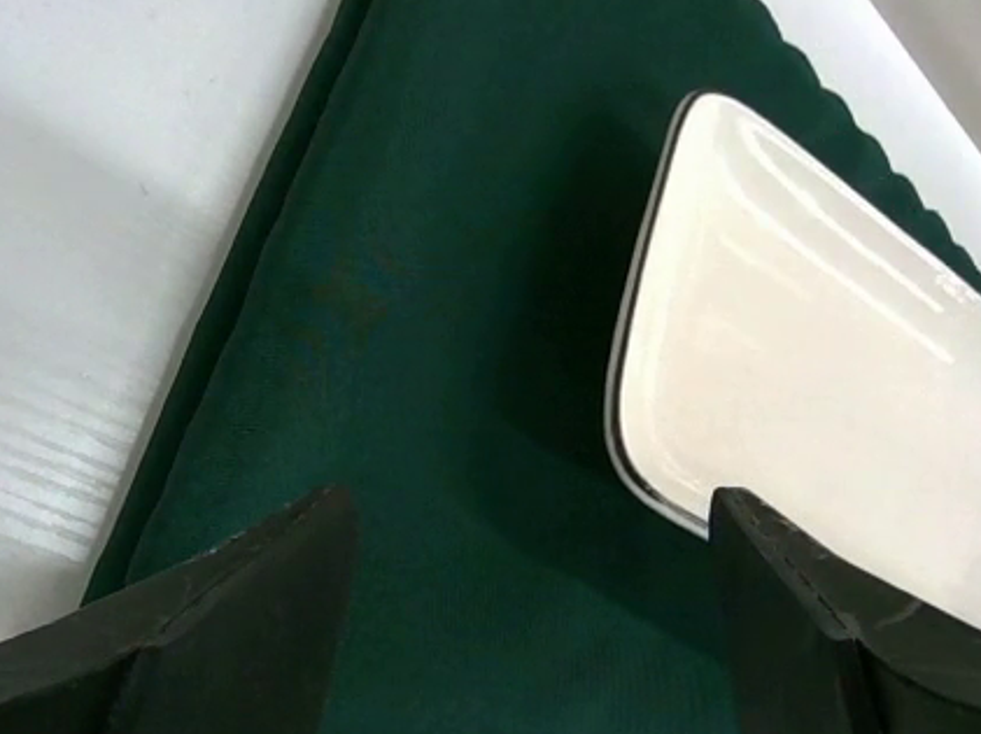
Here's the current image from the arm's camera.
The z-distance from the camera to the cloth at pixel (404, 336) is 239 millimeters.
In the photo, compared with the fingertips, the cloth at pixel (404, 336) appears higher.
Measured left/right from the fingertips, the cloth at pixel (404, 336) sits 40 millimeters left.
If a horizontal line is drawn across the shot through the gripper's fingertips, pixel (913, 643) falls below it.
